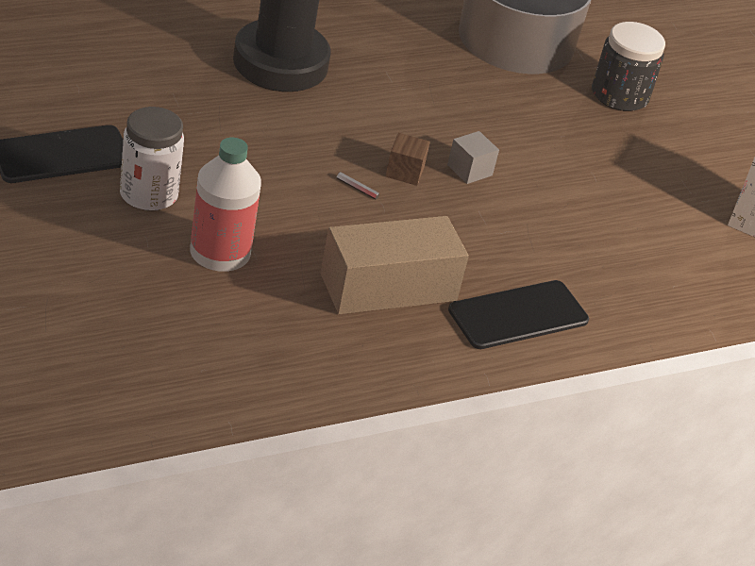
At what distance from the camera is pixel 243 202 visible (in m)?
1.80

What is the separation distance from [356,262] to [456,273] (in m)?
0.12

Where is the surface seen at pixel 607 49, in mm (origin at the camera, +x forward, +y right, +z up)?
(2183, 303, 308)

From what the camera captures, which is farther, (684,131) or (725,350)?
(684,131)

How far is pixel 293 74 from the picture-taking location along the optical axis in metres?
2.11

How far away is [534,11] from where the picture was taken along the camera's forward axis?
2.36 m

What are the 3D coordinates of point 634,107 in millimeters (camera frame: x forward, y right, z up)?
(2212, 344, 235)

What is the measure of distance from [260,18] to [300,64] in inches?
3.03

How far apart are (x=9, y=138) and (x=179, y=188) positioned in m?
0.21

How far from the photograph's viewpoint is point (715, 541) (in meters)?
1.86

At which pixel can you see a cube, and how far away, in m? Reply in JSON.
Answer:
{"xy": [473, 157], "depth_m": 2.022}

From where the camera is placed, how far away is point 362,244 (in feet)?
5.97

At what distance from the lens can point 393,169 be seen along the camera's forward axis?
202.2 cm

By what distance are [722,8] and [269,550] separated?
1.29 m

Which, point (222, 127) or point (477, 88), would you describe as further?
point (477, 88)

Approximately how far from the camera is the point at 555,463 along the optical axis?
5.330 feet

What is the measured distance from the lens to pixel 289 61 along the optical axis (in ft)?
6.95

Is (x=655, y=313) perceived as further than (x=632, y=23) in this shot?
No
